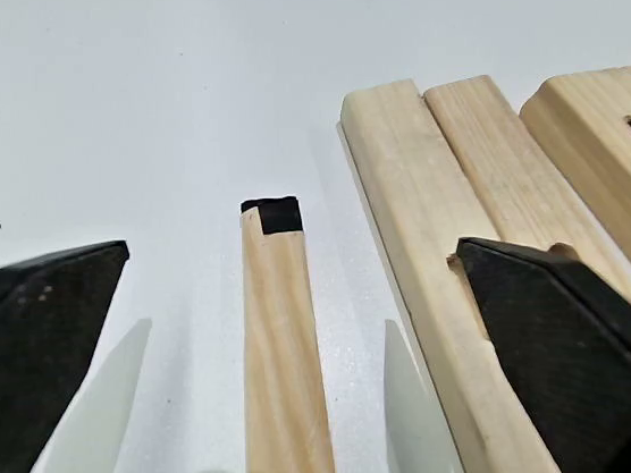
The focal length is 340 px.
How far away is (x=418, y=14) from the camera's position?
0.805 feet

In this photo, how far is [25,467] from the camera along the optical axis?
0.06 meters

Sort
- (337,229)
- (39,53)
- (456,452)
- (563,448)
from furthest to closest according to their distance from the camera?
(39,53) > (337,229) > (456,452) > (563,448)

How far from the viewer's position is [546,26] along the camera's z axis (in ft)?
0.81

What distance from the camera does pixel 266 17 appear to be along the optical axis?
23.1 cm

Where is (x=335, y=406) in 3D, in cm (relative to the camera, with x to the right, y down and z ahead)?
(0.7, 5.8, 11.6)

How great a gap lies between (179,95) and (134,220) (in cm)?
8.1

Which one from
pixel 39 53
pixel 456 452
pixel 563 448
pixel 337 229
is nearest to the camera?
pixel 563 448

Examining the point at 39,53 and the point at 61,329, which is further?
the point at 39,53

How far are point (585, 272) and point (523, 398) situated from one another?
3.0 cm

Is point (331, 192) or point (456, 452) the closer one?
point (456, 452)

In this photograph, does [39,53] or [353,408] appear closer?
[353,408]

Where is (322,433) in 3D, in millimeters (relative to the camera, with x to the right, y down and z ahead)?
(2, 61, 105)

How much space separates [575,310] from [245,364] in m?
0.10

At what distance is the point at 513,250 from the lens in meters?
0.08

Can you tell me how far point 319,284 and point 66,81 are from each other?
0.18m

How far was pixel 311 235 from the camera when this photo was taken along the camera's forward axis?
0.491 feet

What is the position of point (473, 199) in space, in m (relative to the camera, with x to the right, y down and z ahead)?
(0.067, -0.016, 0.145)

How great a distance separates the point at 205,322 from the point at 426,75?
0.622ft

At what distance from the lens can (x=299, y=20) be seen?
232 millimetres

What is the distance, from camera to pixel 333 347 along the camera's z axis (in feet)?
0.41

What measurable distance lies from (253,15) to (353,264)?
0.626 ft

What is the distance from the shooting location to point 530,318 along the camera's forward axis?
0.07m
